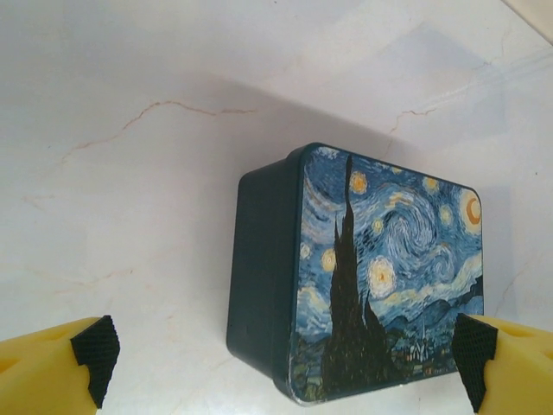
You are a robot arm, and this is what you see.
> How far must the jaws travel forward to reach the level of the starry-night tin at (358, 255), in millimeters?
Roughly 85mm ahead of the tips.
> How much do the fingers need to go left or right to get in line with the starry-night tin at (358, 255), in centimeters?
It's 4.2cm to the right.
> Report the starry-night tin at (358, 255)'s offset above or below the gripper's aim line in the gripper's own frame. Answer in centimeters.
It's 3.1cm down.
